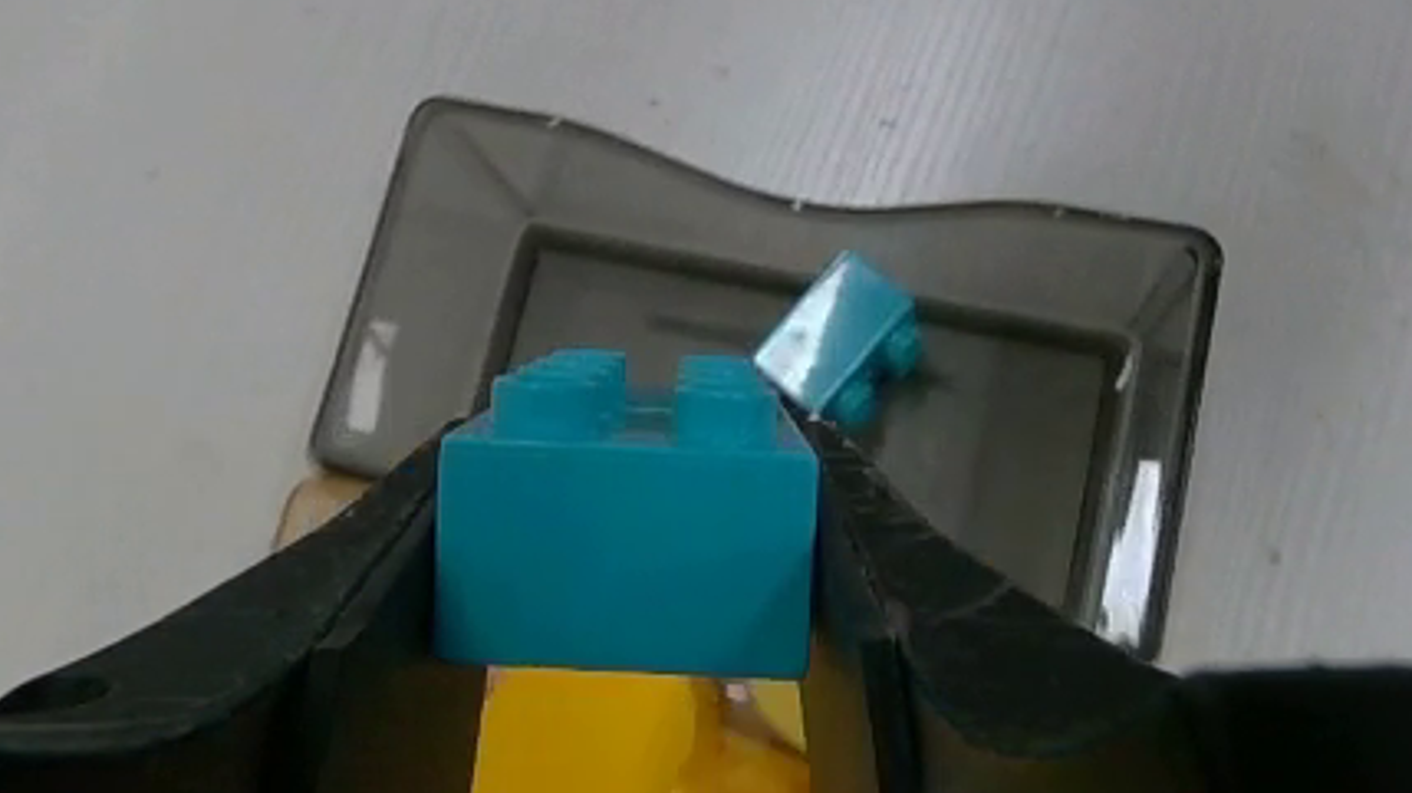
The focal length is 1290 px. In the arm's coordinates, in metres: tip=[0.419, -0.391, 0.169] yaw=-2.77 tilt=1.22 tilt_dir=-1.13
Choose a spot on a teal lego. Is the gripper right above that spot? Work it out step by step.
Teal lego: at (623, 528)
Spot straight below the gripper: (637, 448)
Error right in the picture ≈ 0.005 m
Error up in the picture ≈ -0.014 m
Picture right, in the arm's axes = (cos(yaw), sin(yaw)) = (cos(-2.77), sin(-2.77)) = (-0.932, -0.363)
Picture up, in the arm's axes = (-sin(yaw), cos(yaw)) = (0.363, -0.932)
Move = error right × picture right + error up × picture up = 0.005 × (-0.932, -0.363) + (-0.014) × (0.363, -0.932) = (-0.010, 0.011) m
Goal = tip + move = (0.419, -0.391) + (-0.010, 0.011) = (0.409, -0.380) m
Length of the move = √((-0.010)² + 0.011²) = 0.015 m
Lined up (within 0.02 m)? 0.015 < 0.02, so yes
